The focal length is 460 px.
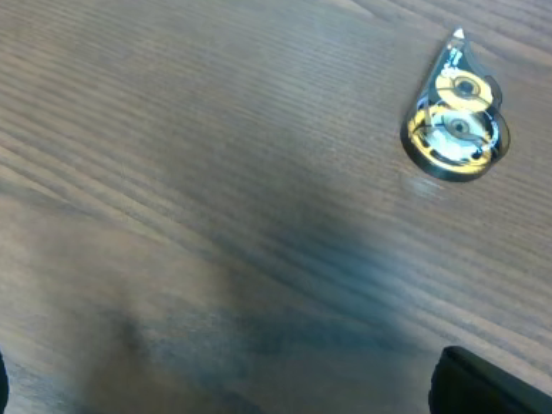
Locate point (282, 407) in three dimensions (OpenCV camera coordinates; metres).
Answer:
(0.002, 0.073, 0.170)

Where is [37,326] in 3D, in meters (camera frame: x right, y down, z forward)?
(-0.091, 0.046, 0.165)

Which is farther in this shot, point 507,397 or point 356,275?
point 356,275

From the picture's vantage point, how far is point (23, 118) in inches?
8.13

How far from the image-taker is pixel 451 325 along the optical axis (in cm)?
19.7

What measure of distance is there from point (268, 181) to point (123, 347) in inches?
3.77

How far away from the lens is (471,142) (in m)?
0.231

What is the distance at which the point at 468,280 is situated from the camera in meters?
0.209

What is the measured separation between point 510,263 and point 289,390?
114 mm

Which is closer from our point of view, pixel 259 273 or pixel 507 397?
pixel 507 397

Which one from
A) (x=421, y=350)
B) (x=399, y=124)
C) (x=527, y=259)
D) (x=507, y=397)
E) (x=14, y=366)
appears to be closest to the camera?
(x=507, y=397)

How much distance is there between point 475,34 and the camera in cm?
28.8

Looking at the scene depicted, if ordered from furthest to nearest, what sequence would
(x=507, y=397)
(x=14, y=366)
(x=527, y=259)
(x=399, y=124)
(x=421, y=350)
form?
(x=399, y=124) > (x=527, y=259) > (x=421, y=350) > (x=14, y=366) > (x=507, y=397)

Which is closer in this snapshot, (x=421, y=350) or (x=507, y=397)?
(x=507, y=397)

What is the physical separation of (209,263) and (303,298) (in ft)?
0.134

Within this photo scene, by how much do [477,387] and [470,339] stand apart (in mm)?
121

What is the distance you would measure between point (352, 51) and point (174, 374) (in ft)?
0.635

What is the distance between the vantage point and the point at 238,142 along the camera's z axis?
0.221m

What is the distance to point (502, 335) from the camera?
0.654 feet

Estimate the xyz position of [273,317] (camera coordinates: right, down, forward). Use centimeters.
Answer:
(-0.1, 4.4, 18.5)

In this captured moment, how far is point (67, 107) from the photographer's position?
21.4cm

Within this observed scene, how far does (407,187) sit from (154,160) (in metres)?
0.119

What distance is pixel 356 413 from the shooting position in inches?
6.84
